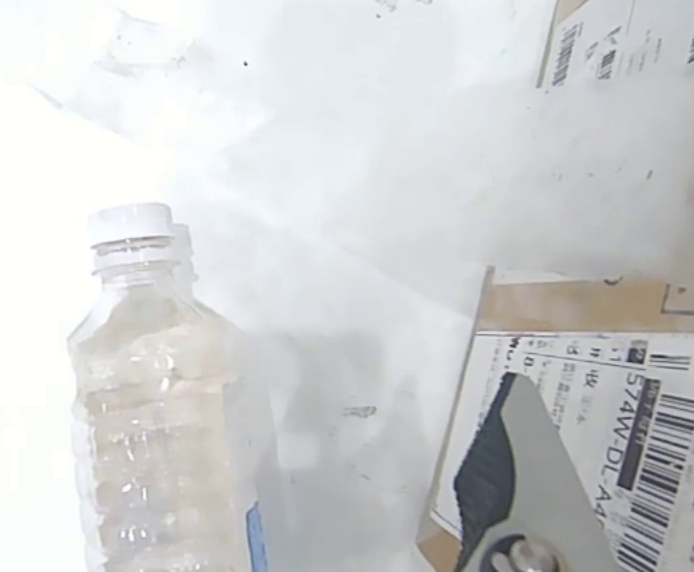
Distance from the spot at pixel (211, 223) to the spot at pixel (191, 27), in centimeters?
Approx. 7.7 cm
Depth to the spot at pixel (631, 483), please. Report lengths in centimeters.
Approx. 16.8 cm
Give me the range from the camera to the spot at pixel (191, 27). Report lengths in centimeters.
Approx. 25.4 cm
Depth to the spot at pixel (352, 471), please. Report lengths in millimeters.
Approx. 269 mm
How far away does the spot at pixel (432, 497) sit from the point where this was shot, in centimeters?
Approx. 27.0 cm
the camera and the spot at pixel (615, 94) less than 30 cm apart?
Yes
